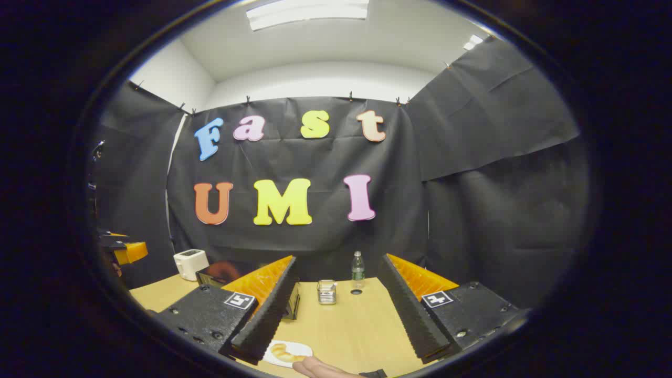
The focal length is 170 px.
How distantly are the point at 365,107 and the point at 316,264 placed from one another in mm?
1341

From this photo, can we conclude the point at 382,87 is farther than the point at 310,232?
Yes

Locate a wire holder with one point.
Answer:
[326,291]

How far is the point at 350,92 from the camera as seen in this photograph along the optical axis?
1210mm

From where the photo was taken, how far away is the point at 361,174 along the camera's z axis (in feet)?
3.443

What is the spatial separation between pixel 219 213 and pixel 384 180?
111.2cm

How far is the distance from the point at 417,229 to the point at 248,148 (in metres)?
1.285

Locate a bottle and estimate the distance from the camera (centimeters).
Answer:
(358, 268), 73.3 centimeters

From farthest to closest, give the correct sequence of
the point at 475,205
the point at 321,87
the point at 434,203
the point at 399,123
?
the point at 321,87 > the point at 399,123 > the point at 434,203 > the point at 475,205

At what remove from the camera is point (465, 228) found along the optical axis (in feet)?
2.091

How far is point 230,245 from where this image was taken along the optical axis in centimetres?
86.9

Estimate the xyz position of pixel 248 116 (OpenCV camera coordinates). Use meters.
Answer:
(-0.693, -0.676, 1.056)

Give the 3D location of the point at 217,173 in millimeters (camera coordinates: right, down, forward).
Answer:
(-833, -154, 950)

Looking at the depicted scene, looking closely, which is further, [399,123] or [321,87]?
[321,87]

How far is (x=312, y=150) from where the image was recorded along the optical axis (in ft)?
3.511

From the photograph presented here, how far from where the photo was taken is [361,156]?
1.086 m

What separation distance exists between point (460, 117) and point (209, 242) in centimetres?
176.2

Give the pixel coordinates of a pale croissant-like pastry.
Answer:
(282, 353)

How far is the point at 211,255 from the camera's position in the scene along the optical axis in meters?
0.826

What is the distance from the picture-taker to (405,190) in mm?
1017
